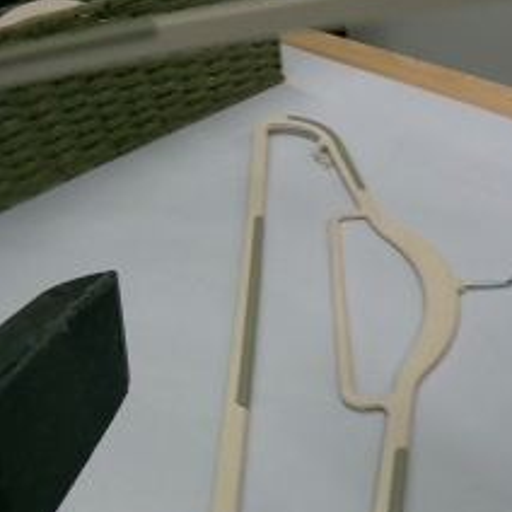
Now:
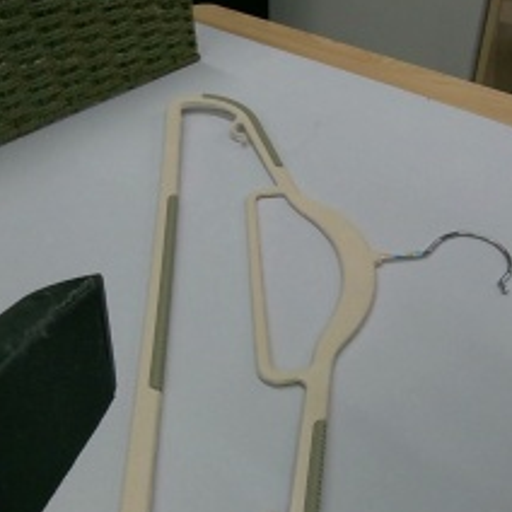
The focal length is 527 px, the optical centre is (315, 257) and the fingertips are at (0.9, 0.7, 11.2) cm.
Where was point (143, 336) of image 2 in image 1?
[231, 354]
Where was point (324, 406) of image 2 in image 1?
[406, 434]
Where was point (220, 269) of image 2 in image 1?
[304, 290]
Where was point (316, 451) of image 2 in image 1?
[397, 478]
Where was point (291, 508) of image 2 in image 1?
out of view
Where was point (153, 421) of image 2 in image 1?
[240, 437]
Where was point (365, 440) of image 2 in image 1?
[447, 470]
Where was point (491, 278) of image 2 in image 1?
out of view
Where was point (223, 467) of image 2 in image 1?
[306, 488]
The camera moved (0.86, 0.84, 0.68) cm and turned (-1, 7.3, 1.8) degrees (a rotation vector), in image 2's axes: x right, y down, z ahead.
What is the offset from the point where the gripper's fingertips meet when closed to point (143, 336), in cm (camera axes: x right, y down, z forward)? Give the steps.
Same point in image 1: (231, 354)
Lens distortion: small
Without the rotation = (231, 354) rotated by (1, -7.3, -1.8) degrees = (164, 351)
Parallax in x = 164 - 143 = 21 px
Pixels from centre = 164 - 315 = -151 px
Depth = (focal length * move right - pixels from centre * move ahead) / parallax = (527 * 0.86 - (-151) * 0.68) / 21 = (453.22 - (-102.68)) / 21 = 555.9 / 21 = 26.5 cm
Right of the camera = (x - centre x) * depth / focal length = (143 - 315) * 26.5 / 527 = -8.6 cm
Down from the camera = (y - centre y) * depth / focal length = (336 - 257) * 26.5 / 527 = 4.0 cm
From the fingertips = (right, down, depth) - fingertips = (-8.6, 4.0, 26.5) - (0.9, 0.7, 11.2) = (-9.5, 3.3, 15.3) cm
Between the fingers? no
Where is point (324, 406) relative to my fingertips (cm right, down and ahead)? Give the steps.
Same point in image 1: (406, 434)
Lens distortion: small
Without the rotation = (406, 434) rotated by (1, -7.3, -1.8) degrees = (343, 420)
Parallax in x = 343 - 324 = 19 px
Pixels from centre = 343 - 315 = 28 px
Depth = (focal length * move right - pixels from centre * move ahead) / parallax = (527 * 0.86 - 28 * 0.68) / 19 = (453.22 - 19.04) / 19 = 434.18 / 19 = 22.9 cm
Right of the camera = (x - centre x) * depth / focal length = (324 - 315) * 22.9 / 527 = 0.4 cm
Down from the camera = (y - centre y) * depth / focal length = (406 - 257) * 22.9 / 527 = 6.5 cm
From the fingertips = (right, down, depth) - fingertips = (0.4, 6.5, 22.9) - (0.9, 0.7, 11.2) = (-0.5, 5.8, 11.7) cm
Between the fingers? no
